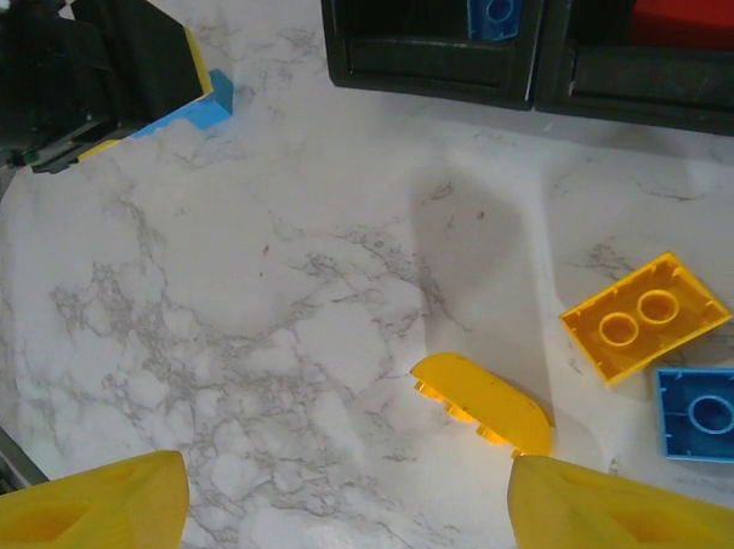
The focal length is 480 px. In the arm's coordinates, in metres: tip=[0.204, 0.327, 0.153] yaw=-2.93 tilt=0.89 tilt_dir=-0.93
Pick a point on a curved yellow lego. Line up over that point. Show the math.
Curved yellow lego: pixel (476, 396)
Going straight down, the gripper lands at: (497, 475)
Gap right in the image ≈ 0.001 m
Gap up in the image ≈ 0.029 m
Image right, in the arm's axes = (cos(yaw), sin(yaw)) = (cos(-2.93), sin(-2.93)) = (-0.978, -0.210)
Image up, in the arm's axes = (-sin(yaw), cos(yaw)) = (0.210, -0.978)
Move = gap right × image right + gap up × image up = 0.001 × (-0.978, -0.210) + 0.029 × (0.210, -0.978) = (0.005, -0.029) m
Goal = tip + move = (0.204, 0.327) + (0.005, -0.029) = (0.209, 0.298) m
Length of the move = √(0.005² + (-0.029)²) = 0.029 m
Lined up already (within 0.02 m)? 0.029 ≥ 0.02, so no
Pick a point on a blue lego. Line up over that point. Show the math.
Blue lego: pixel (694, 399)
Going straight down, the gripper lands at: (497, 475)
Gap right in the image ≈ 0.075 m
Gap up in the image ≈ 0.025 m
Image right, in the arm's axes = (cos(yaw), sin(yaw)) = (cos(-2.93), sin(-2.93)) = (-0.978, -0.210)
Image up, in the arm's axes = (-sin(yaw), cos(yaw)) = (0.210, -0.978)
Move = gap right × image right + gap up × image up = 0.075 × (-0.978, -0.210) + 0.025 × (0.210, -0.978) = (-0.068, -0.040) m
Goal = tip + move = (0.204, 0.327) + (-0.068, -0.040) = (0.136, 0.287) m
Length of the move = √((-0.068)² + (-0.040)²) = 0.079 m
Lined up already (within 0.02 m)? 0.079 ≥ 0.02, so no
